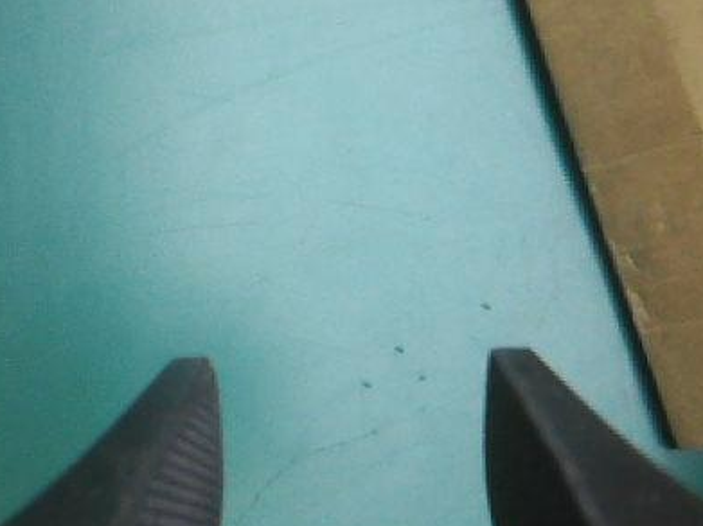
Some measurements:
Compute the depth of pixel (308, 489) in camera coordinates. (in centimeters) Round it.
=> approximately 26 cm
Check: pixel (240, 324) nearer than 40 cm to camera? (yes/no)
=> yes
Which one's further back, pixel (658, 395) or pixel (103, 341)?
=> pixel (658, 395)
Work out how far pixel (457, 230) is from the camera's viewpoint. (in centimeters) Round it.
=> approximately 27 cm
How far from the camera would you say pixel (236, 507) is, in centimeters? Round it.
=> approximately 25 cm
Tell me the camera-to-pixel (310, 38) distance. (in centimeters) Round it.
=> approximately 26 cm
